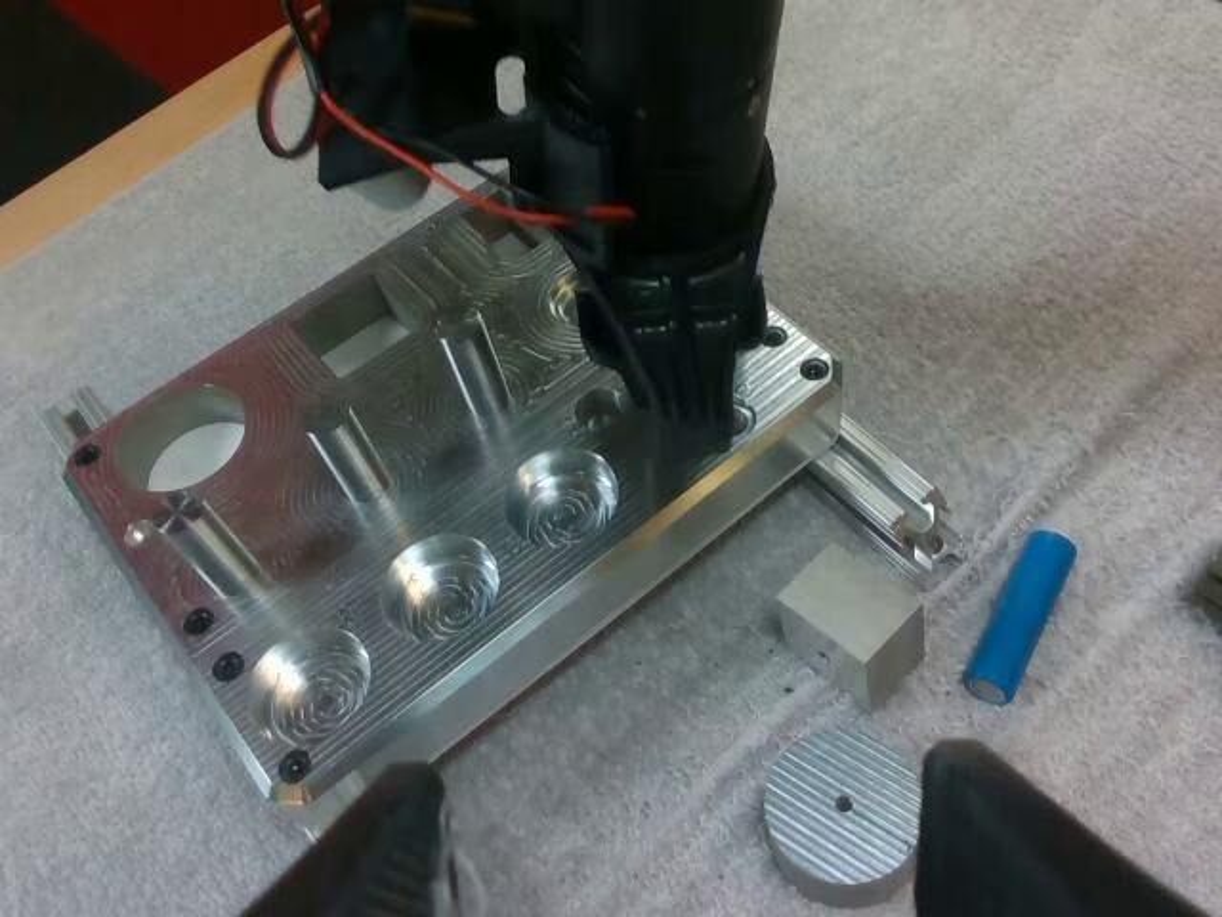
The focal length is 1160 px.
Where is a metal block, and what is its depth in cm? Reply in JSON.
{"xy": [850, 621], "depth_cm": 38.6}
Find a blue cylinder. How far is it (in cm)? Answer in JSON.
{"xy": [1045, 562], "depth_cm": 41.7}
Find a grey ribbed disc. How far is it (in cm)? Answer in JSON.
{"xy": [842, 797], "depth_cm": 36.7}
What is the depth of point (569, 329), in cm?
44.8
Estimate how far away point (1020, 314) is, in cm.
49.6
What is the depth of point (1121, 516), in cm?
43.8
